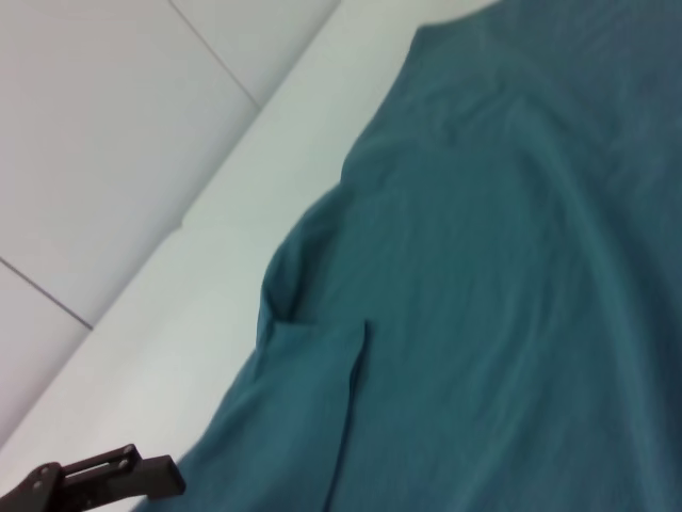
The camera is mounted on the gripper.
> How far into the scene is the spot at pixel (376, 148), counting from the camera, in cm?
58.4 cm
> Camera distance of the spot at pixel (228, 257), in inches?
26.2 in
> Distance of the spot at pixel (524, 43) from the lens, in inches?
21.8 in
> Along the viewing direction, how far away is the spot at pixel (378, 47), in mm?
794 mm
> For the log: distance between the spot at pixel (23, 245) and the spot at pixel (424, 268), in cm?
51.9 cm
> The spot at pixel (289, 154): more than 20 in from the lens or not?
yes
